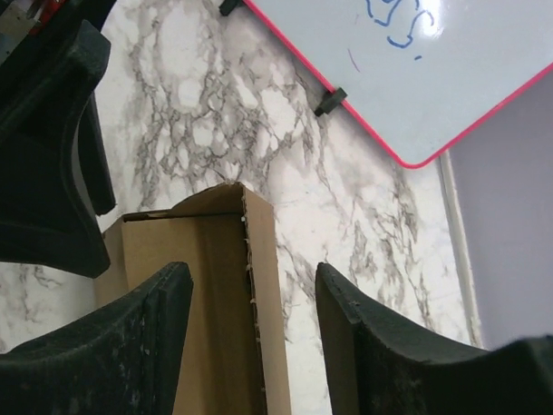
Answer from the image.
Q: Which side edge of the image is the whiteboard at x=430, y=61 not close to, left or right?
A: left
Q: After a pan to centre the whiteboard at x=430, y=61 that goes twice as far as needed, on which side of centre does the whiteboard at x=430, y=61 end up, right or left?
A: left
